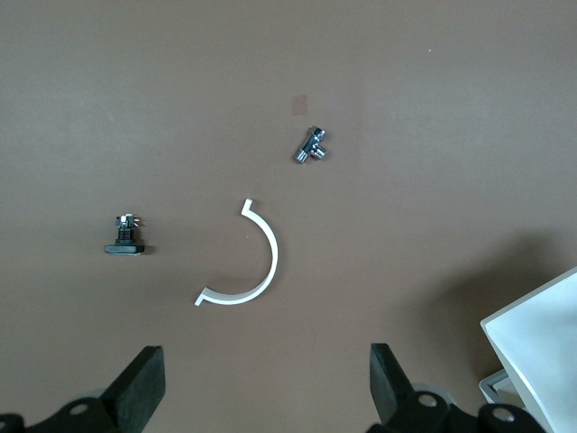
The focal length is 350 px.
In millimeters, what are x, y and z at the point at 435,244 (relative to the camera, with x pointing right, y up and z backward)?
(236, -39, -573)

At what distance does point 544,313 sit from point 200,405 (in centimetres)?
55.0

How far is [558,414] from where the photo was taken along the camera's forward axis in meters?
0.395

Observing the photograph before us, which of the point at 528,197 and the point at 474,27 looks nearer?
the point at 474,27

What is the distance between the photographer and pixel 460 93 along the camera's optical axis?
0.537 metres

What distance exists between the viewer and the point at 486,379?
1.963ft

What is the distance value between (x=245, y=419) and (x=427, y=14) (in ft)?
2.400

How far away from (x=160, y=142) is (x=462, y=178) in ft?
1.587

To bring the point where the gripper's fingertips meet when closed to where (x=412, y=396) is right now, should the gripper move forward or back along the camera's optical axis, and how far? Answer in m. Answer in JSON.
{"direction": "back", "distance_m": 0.058}

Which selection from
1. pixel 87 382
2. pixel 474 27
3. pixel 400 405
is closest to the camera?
pixel 400 405

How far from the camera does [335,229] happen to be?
0.570 metres

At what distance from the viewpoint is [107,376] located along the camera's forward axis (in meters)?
0.607

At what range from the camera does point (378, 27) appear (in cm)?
52.3

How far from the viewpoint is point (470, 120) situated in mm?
543

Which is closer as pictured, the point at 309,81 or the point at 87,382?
the point at 309,81

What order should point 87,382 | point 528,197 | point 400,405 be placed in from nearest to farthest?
point 400,405 < point 528,197 < point 87,382

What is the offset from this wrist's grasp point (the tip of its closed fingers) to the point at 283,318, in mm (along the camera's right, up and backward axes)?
(-3, -105, -428)

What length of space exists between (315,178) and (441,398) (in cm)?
46.7

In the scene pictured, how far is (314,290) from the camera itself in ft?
1.919

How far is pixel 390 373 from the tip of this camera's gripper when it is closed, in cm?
6.2

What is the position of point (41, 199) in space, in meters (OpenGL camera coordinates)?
(-0.407, 0.034, -0.563)

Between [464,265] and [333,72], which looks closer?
[333,72]

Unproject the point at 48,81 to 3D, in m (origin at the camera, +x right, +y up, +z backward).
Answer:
(-0.376, 0.215, -0.536)

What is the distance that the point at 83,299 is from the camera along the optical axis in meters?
0.588

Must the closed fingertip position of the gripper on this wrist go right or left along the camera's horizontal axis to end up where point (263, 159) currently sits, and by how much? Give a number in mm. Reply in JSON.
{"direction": "left", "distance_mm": 33}

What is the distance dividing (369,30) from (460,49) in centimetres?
14.2

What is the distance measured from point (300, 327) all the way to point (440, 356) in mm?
249
